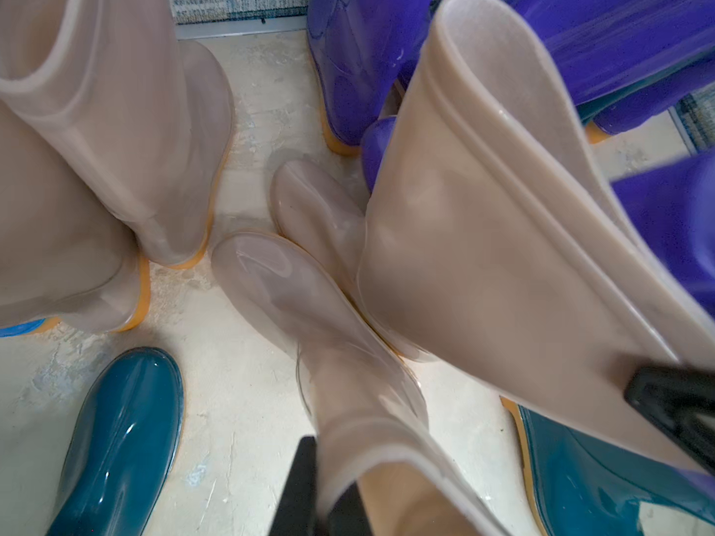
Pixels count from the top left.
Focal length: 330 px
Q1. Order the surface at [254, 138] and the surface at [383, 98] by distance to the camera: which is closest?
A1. the surface at [383, 98]

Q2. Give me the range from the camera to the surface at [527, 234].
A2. approx. 12.3 cm

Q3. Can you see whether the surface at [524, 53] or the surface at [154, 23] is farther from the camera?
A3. the surface at [154, 23]

